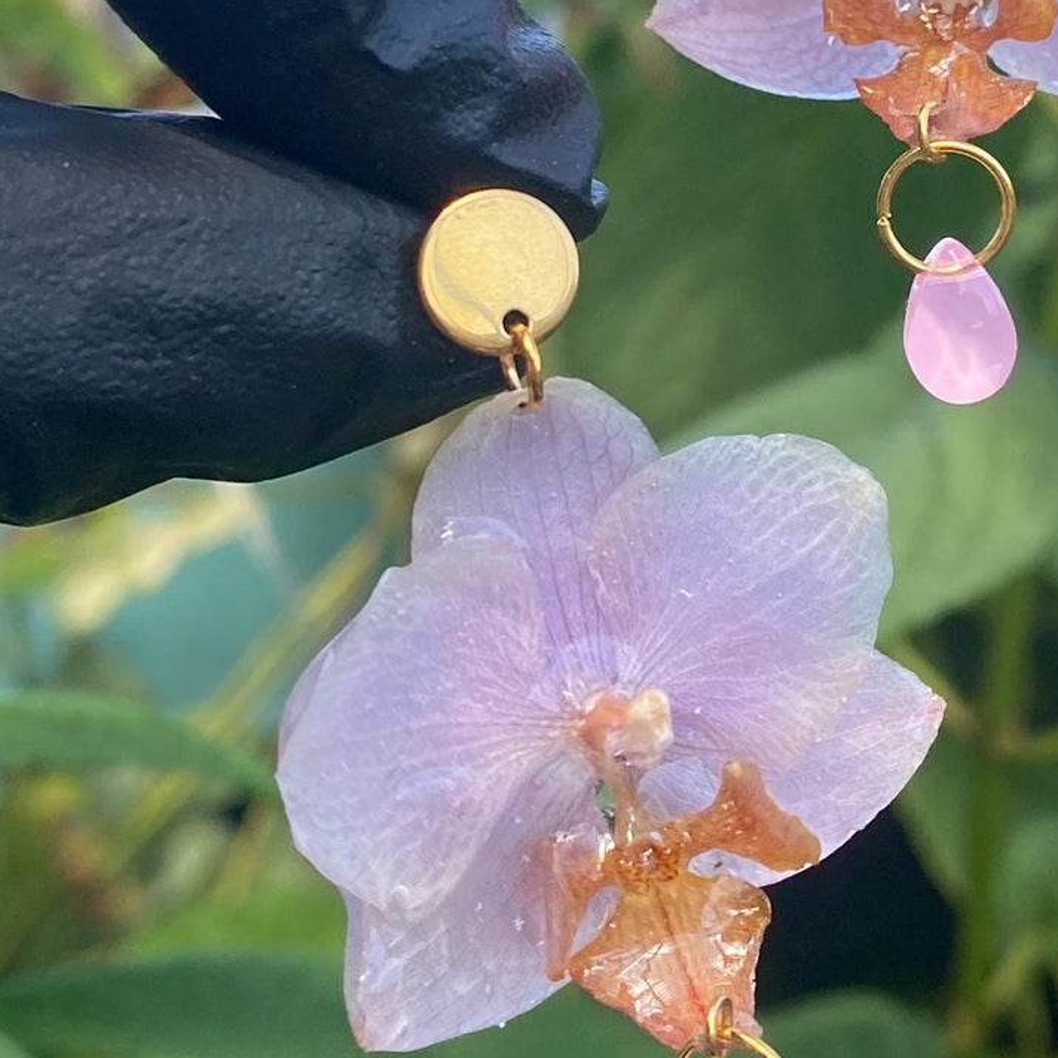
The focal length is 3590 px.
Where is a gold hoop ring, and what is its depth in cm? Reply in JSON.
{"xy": [716, 1054], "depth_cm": 20.2}
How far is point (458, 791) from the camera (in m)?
0.200
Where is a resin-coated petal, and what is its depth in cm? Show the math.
Pixel: (419, 725)
Edge pixels: (348, 892), (505, 537)
Size in the image = √((505 − 348)² + (892 − 537)²) = 388 px
Real size ≈ 2.1 cm
Distance from the camera = focal length × real size / size in the image = 3590 × 2.1 / 388 = 19.4 cm
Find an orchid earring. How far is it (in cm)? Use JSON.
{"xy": [599, 722], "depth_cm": 20.0}
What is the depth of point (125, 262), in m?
0.201
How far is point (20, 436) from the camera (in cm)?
20.1
